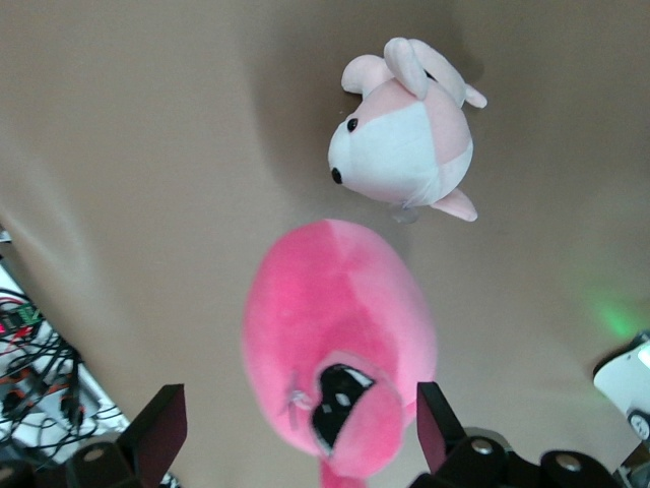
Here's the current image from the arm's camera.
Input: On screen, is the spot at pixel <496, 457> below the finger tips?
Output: Yes.
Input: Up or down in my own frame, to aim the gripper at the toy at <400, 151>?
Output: For pointing at the toy at <400, 151>, the required vertical shift in the gripper frame is up.
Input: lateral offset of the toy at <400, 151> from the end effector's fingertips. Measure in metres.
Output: The left/right displacement of the toy at <400, 151> relative to the tool tip is 0.065 m right.
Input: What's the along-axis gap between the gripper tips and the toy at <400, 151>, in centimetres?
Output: The approach depth from the fingertips to the toy at <400, 151> is about 13.5 cm.
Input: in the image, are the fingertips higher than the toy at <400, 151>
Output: No.
